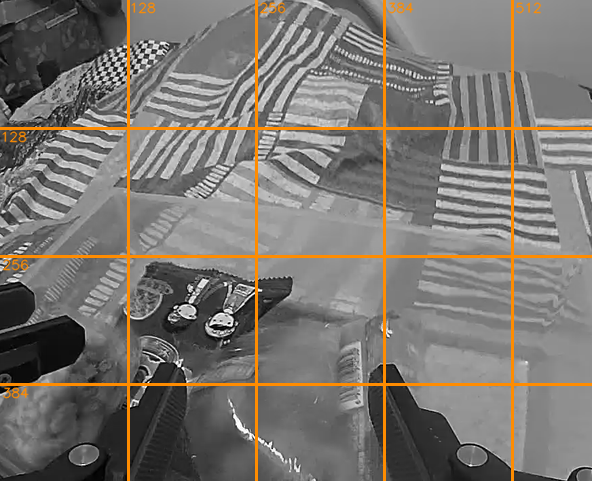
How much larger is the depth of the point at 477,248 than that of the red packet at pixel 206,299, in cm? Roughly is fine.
9cm
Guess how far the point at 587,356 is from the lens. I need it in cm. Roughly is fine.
18cm
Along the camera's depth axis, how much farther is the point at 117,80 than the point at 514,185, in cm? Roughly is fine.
49cm
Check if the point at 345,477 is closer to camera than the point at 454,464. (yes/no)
no
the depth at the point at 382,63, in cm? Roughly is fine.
64cm
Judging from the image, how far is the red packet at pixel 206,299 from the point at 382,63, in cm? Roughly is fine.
57cm
